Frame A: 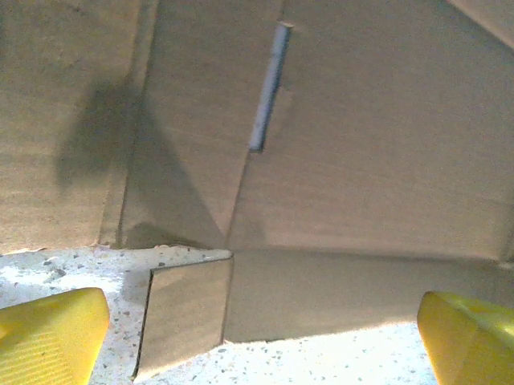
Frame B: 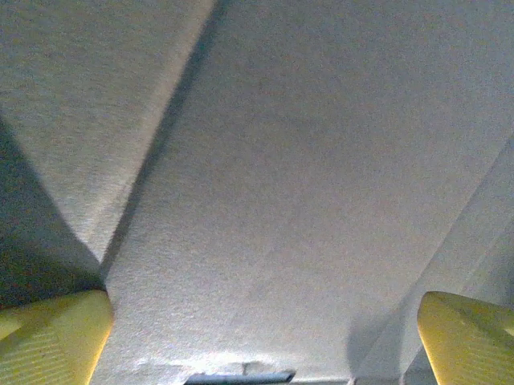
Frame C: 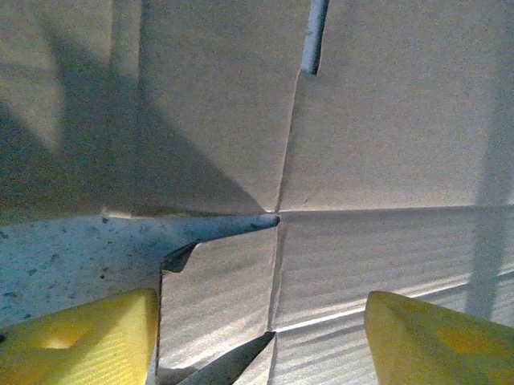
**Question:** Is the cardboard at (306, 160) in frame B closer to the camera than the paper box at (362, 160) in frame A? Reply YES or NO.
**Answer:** YES

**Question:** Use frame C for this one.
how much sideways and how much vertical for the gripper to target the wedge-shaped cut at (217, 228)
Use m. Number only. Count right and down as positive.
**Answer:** [-0.015, -0.013]

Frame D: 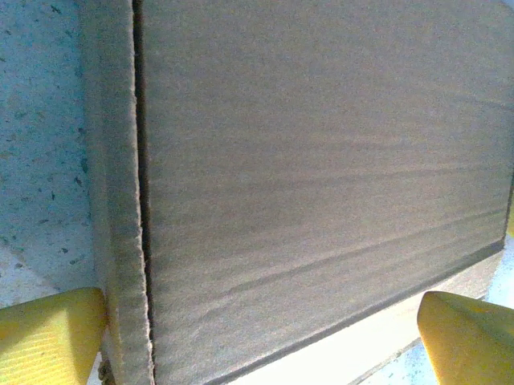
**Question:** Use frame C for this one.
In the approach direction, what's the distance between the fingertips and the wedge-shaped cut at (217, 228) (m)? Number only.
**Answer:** 0.022

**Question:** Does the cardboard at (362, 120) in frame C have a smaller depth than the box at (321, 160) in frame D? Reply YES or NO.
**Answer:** YES

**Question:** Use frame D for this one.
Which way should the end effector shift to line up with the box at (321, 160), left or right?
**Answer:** right

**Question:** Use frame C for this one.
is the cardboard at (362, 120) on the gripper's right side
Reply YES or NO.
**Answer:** YES

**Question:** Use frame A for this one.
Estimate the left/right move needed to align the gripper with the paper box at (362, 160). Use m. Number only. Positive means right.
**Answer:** +0.056

